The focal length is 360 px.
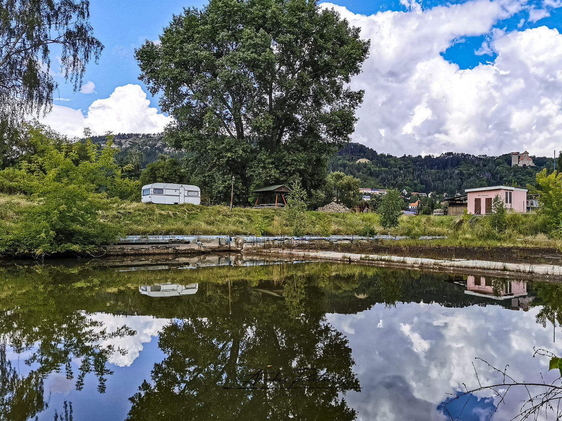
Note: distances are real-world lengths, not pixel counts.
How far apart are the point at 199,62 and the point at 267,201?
12897mm

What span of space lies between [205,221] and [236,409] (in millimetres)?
20500

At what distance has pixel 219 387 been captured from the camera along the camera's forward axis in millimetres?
3905

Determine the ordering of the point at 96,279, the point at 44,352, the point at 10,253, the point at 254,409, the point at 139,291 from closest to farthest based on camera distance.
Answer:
1. the point at 254,409
2. the point at 44,352
3. the point at 139,291
4. the point at 96,279
5. the point at 10,253

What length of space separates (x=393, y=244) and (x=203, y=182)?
19172 mm

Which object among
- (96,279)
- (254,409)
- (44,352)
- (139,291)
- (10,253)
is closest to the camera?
(254,409)

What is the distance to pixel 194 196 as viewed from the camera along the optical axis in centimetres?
3009

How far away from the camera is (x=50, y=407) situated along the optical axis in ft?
11.5

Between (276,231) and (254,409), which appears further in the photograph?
(276,231)

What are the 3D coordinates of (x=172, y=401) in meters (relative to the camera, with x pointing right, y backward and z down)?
(-1.09, -3.65, 1.92)

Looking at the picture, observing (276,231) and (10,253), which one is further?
(276,231)

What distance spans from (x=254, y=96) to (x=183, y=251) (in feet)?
57.6

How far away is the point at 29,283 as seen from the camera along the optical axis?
32.0ft

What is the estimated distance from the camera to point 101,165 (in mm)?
16128

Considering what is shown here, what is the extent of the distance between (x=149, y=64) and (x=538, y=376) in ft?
113

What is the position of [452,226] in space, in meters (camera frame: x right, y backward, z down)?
(12.21, -25.32, 1.14)

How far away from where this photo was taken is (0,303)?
7.54 meters

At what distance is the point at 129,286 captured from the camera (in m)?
9.64

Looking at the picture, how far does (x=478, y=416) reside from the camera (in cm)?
335

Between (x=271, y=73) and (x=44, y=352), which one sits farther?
(x=271, y=73)

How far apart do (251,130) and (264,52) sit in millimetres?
6678

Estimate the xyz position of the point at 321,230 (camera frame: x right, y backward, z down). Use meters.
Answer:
(2.69, -23.59, 1.30)

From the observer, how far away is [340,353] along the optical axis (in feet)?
15.8
